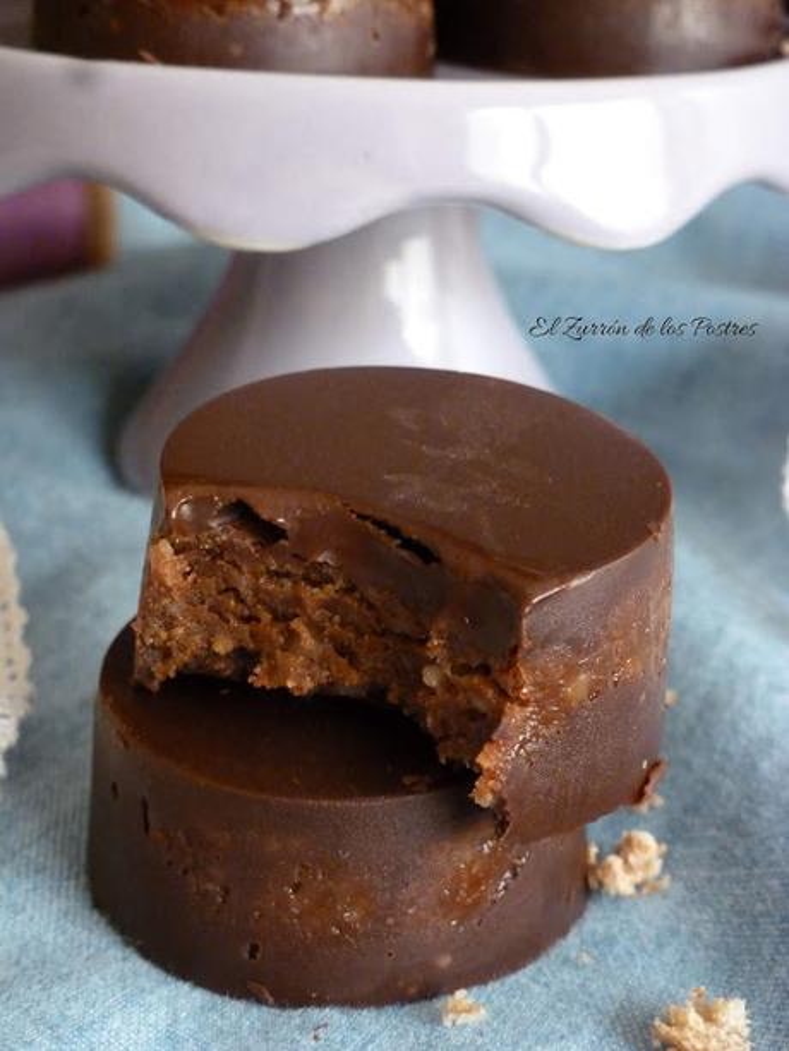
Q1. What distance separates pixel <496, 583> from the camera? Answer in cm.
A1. Its depth is about 28.9 centimetres.

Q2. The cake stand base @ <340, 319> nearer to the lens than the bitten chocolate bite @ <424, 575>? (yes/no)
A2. No.

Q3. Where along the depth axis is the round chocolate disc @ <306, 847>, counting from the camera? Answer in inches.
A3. Around 11.7 inches.

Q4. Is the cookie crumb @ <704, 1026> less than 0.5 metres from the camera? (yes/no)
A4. Yes.

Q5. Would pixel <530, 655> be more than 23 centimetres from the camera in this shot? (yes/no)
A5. Yes.

